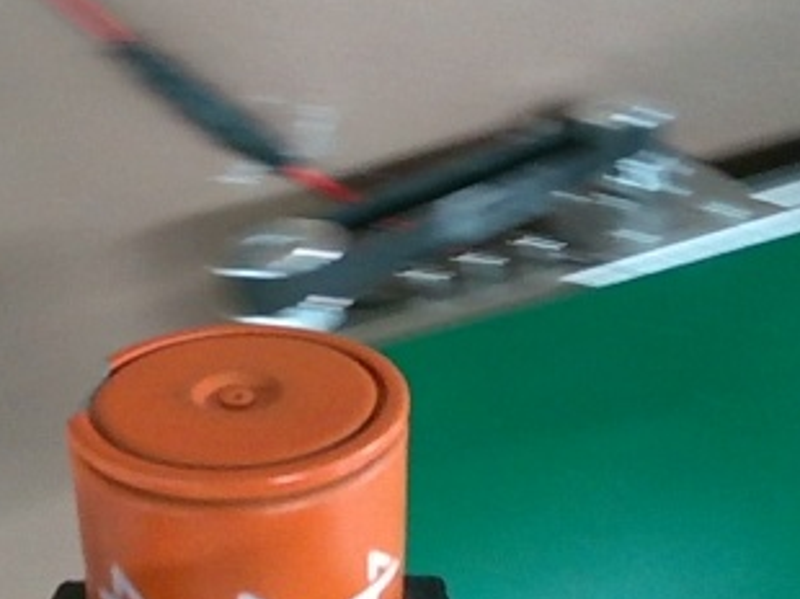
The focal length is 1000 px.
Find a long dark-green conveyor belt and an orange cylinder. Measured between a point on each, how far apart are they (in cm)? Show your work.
Long dark-green conveyor belt: pixel (695, 473), depth ≈ 27.4 cm
Orange cylinder: pixel (236, 447), depth ≈ 11.8 cm
Offset in the image plane ≈ 12.0 cm
Depth offset = 27.4 − 11.8 = 15.6 cm
Distance = √(offset in the image plane² + depth offset²) = √(12.0² + 15.6²) = 19.7 cm
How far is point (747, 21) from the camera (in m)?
0.30
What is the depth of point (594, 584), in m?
0.28
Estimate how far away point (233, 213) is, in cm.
29.7
